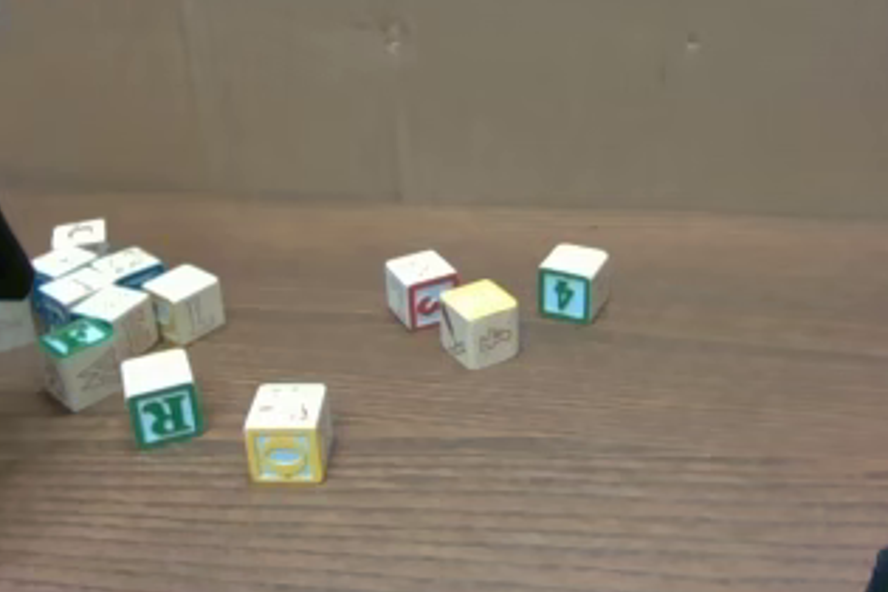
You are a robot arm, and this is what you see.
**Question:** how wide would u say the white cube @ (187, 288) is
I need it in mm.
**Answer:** about 36 millimeters

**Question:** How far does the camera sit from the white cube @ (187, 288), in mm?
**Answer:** about 484 millimeters

